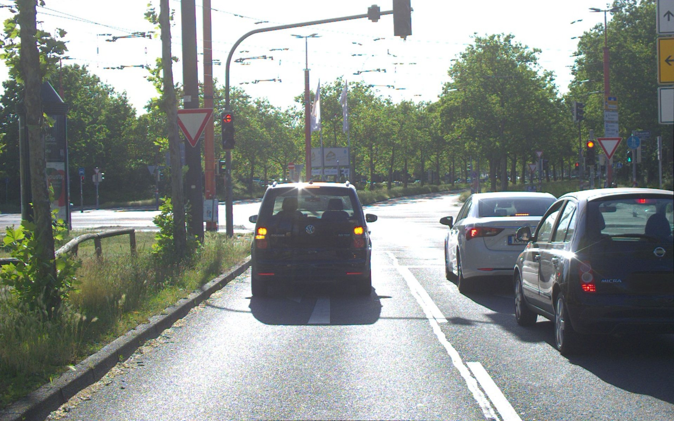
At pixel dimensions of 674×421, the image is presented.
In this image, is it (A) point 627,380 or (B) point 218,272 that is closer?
(A) point 627,380

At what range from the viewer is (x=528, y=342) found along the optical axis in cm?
1207

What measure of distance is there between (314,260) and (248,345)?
498cm

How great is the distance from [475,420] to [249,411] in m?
1.57

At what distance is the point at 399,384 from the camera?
30.8ft

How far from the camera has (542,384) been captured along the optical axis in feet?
30.7

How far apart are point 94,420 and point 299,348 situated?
150 inches

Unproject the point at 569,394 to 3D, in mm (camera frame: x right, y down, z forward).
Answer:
(1777, 1418, 9122)

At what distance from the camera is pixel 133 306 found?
1327cm

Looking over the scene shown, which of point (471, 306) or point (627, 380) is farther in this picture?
point (471, 306)

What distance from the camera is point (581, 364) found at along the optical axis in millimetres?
10632

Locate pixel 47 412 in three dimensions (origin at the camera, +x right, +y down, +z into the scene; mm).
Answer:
(-1855, 1324, 7774)

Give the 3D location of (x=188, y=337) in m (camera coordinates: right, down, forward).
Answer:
(-1.51, 1.35, 12.47)

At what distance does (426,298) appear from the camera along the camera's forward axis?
1678 centimetres

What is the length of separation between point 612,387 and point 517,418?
160cm

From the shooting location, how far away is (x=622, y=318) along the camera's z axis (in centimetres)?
1044

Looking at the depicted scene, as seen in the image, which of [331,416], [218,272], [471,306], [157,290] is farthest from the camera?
[218,272]

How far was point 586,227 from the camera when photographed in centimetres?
1086

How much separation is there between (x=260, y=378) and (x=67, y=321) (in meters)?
2.51

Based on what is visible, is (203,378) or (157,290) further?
(157,290)

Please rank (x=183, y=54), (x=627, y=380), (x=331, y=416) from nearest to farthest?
(x=331, y=416), (x=627, y=380), (x=183, y=54)

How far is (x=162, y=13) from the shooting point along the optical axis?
2087cm

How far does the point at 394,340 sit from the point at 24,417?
546 centimetres
